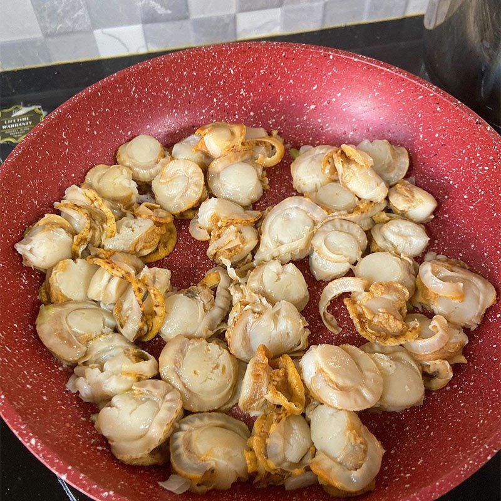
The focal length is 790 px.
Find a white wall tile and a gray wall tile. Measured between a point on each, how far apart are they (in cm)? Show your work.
White wall tile: at (120, 41), depth ≈ 71.5 cm
Gray wall tile: at (72, 46), depth ≈ 70.9 cm
Gap in the image plane ≈ 4.2 cm
Depth gap = 71.5 - 70.9 = 0.6 cm
Straight-line distance = √(gap in the image plane² + depth gap²) = √(4.2² + 0.6²) = 4.2 cm
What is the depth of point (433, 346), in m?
0.554
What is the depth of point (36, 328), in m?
0.560
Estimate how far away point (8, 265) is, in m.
0.567
